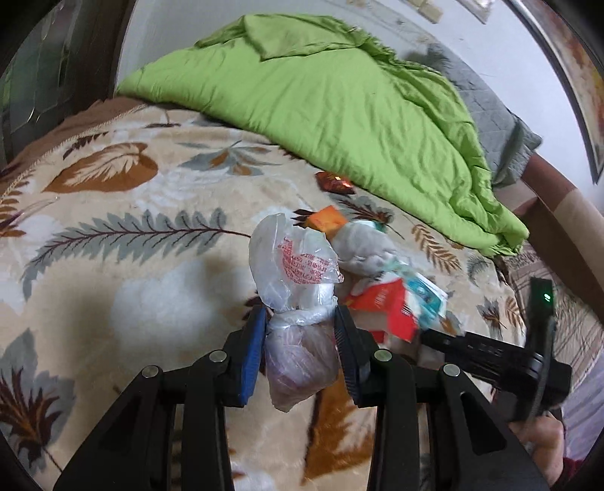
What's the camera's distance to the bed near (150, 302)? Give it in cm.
Depth: 15 centimeters.
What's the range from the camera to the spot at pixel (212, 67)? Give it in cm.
Somewhere near 35 centimeters.
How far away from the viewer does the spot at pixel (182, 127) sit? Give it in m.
Maybe 0.34 meters.
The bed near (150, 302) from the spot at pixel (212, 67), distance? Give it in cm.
48 centimeters or so.
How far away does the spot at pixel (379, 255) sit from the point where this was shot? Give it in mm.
Depth: 208 millimeters.
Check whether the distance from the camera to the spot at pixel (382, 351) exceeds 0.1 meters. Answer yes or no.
No.
